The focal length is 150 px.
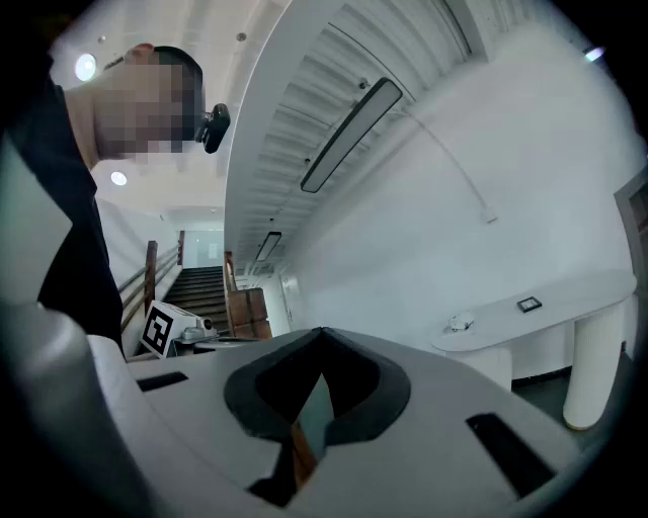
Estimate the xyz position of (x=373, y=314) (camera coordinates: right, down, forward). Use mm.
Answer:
(550, 655, 1643)

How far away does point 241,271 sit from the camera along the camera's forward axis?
411.5 centimetres

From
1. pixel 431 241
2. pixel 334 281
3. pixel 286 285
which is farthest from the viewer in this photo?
pixel 286 285

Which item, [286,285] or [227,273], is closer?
[227,273]

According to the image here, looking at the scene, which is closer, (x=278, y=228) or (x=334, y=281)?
(x=334, y=281)

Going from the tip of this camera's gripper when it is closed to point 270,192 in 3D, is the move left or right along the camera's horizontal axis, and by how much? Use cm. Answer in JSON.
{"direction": "left", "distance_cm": 70.7}

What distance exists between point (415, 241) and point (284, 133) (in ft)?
5.05

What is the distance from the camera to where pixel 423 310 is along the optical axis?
3.840 feet

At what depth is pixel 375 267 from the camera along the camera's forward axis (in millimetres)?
1600

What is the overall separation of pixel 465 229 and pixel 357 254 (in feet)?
3.70

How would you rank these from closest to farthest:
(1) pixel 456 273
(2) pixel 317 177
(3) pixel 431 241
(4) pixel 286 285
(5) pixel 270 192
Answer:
(1) pixel 456 273
(3) pixel 431 241
(2) pixel 317 177
(5) pixel 270 192
(4) pixel 286 285

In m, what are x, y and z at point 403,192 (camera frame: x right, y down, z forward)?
(0.728, -0.596, 1.266)

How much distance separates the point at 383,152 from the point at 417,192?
2.037 feet

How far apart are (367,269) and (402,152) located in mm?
1278

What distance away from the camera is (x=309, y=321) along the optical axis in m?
2.91

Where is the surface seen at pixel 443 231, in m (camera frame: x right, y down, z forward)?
(0.934, -0.202, 1.014)

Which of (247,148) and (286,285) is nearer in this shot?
(247,148)

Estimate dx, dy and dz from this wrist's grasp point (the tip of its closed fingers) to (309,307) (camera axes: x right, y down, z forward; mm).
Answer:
(-294, 914, 2743)

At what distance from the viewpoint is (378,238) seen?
154.8cm

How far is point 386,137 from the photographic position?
51.70 inches

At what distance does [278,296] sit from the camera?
13.930 ft

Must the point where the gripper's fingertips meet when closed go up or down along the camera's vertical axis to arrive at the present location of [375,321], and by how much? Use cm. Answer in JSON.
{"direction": "down", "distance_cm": 68.2}

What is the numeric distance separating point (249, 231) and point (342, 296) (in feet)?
6.46

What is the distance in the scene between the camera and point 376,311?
1607mm

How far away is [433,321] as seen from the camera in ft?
3.58

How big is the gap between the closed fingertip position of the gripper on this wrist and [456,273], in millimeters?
1318

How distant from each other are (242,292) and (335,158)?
1.24 m
